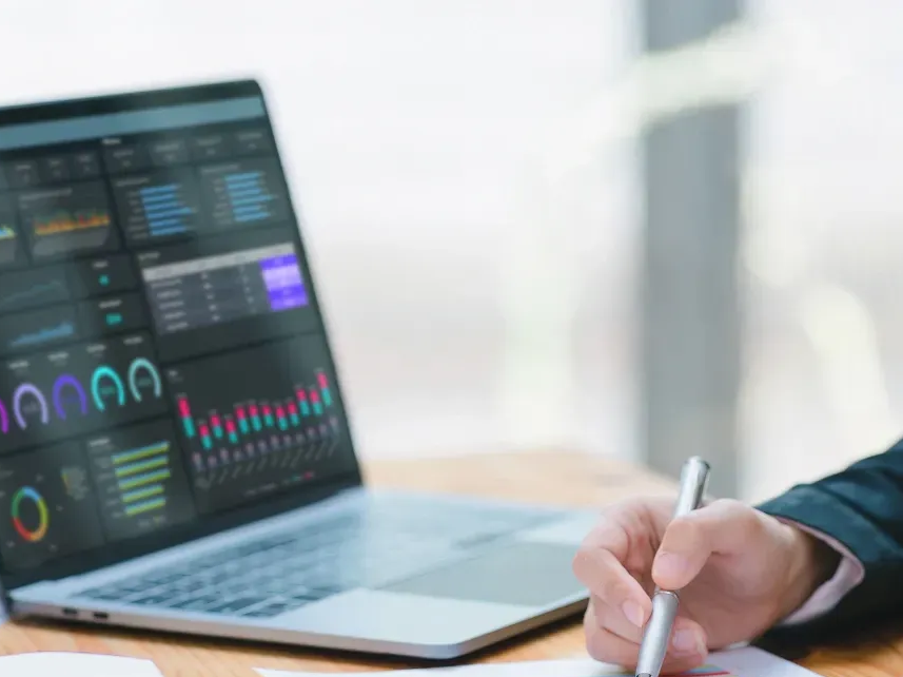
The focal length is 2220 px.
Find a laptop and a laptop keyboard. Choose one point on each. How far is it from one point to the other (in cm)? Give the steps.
Laptop: pixel (183, 390), depth: about 124.0 cm
Laptop keyboard: pixel (315, 560), depth: about 114.1 cm
Difference across the image: about 11.7 cm
Depth difference = 124.0 - 114.1 = 9.9 cm
Distance = sqrt(difference across the image^2 + depth difference^2) = sqrt(11.7^2 + 9.9^2) = 15.3 cm
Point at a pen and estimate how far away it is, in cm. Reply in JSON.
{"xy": [666, 596], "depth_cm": 97.7}
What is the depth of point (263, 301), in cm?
130.4
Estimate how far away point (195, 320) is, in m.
1.26
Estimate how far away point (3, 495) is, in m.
1.14
